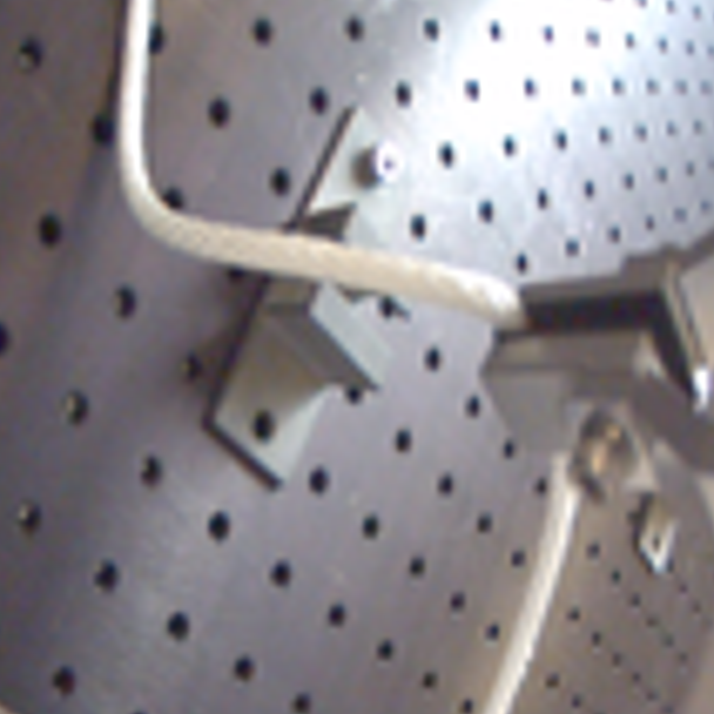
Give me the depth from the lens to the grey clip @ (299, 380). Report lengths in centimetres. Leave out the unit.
20.8
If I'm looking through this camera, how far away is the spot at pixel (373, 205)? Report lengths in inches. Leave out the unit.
8.8
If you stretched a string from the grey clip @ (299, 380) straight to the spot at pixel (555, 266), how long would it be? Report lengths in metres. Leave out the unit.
0.131
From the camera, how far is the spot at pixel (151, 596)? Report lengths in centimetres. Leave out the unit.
18.5
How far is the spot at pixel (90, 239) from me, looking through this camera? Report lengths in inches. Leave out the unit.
6.8
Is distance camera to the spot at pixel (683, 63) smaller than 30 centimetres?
nope
